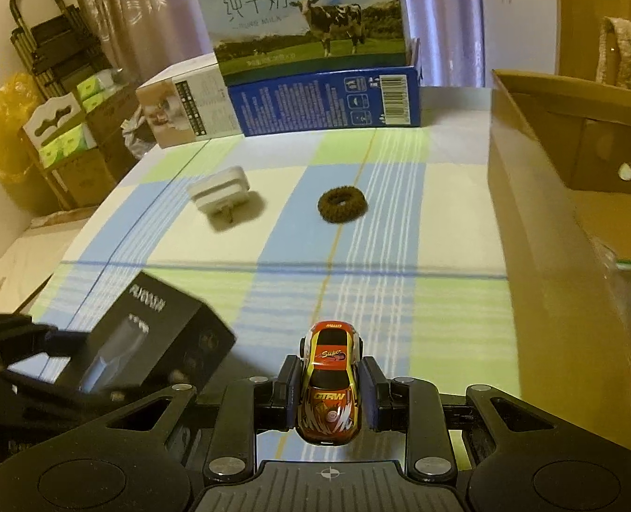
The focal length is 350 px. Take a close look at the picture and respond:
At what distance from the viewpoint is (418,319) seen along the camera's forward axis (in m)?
0.252

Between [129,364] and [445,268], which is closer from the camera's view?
[129,364]

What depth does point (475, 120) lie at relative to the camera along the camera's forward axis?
453 mm

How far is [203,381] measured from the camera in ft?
0.626

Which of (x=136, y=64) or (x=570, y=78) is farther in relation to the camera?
(x=136, y=64)

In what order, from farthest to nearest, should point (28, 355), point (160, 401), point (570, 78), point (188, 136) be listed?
point (188, 136) → point (570, 78) → point (28, 355) → point (160, 401)

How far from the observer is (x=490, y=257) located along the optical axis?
27.6 cm

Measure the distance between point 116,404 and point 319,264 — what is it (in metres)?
0.214

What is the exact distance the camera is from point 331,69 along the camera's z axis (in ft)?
1.427

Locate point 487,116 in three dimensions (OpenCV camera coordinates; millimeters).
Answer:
(256, -215, 459)

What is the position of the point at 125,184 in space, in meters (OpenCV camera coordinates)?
(-0.328, -0.129, 0.541)

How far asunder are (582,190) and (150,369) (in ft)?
1.404

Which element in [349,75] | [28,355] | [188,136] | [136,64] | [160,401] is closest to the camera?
[160,401]

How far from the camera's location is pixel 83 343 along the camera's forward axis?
0.630 ft

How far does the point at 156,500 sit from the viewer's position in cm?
4.3

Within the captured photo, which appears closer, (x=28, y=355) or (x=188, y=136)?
(x=28, y=355)

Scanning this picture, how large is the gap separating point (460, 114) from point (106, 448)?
55.5 centimetres

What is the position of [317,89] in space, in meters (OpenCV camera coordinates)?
(0.001, -0.234, 0.458)

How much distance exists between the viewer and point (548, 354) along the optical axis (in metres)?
0.147

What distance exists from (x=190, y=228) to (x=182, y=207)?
54 mm

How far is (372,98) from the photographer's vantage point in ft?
1.467

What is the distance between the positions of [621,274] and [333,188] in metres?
0.305

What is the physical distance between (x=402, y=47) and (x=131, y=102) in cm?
117.4
